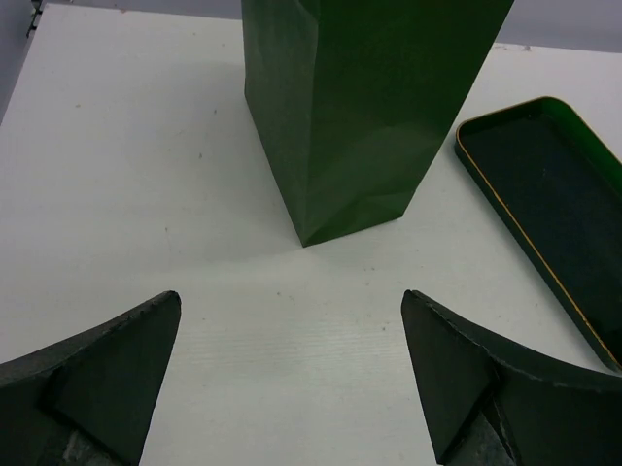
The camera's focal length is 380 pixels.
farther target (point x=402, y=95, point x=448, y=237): Point x=448, y=237
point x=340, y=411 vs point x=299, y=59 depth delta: 0.116 m
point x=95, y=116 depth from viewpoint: 0.403 m
